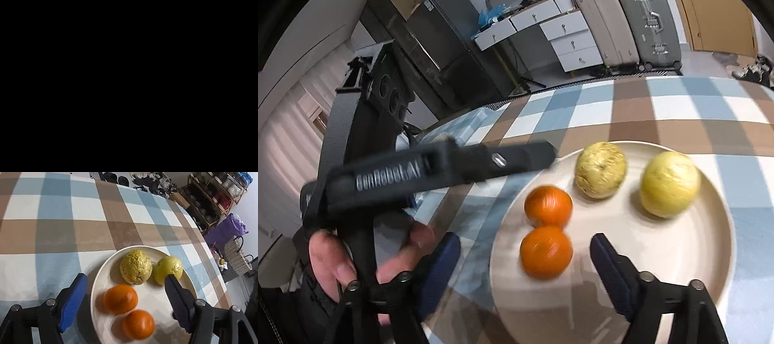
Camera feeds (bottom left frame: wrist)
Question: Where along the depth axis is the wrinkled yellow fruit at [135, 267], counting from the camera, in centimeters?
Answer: 16.7 cm

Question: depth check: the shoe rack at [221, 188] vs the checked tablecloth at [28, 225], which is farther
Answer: The shoe rack

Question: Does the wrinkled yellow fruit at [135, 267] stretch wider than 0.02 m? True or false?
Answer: True

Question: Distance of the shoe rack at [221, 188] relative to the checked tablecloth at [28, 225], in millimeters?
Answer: 1700 mm

